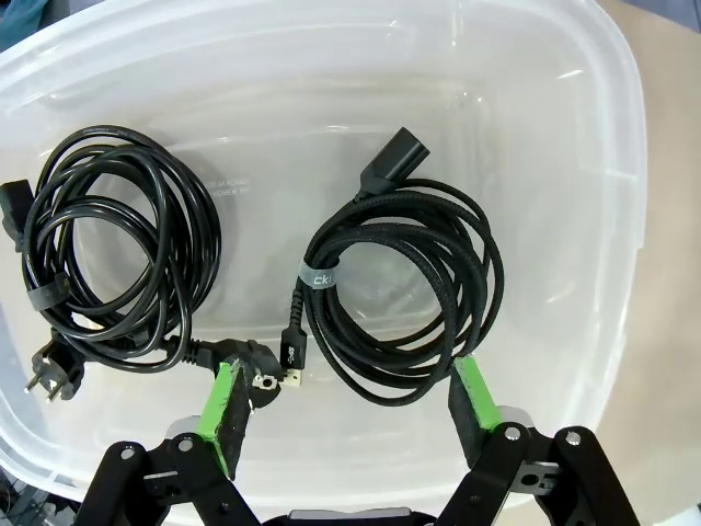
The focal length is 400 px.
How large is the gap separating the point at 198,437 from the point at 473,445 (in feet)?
0.264

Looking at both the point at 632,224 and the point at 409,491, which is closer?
the point at 632,224

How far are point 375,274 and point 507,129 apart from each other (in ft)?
0.352

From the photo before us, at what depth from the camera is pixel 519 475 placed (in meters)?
0.090

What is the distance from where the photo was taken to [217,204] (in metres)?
0.213

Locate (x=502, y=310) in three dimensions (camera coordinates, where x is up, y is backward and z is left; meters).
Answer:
(-0.026, -0.246, -0.100)

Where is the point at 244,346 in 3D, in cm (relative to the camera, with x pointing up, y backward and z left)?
(-4.1, -20.6, 5.6)

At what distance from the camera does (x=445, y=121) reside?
196 mm

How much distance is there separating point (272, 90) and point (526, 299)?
7.78 inches

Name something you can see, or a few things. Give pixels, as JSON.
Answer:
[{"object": "clear bin", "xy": [613, 219]}]

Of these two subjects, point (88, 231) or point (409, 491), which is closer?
point (88, 231)

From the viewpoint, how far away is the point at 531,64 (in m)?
0.122

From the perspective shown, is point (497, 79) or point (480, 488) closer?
point (480, 488)

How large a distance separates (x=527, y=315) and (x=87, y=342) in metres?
0.274

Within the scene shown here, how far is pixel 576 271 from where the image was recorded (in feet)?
0.481

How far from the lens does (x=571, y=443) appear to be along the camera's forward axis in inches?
3.51

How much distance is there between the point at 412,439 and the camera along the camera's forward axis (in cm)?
28.3

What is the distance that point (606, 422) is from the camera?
285 mm
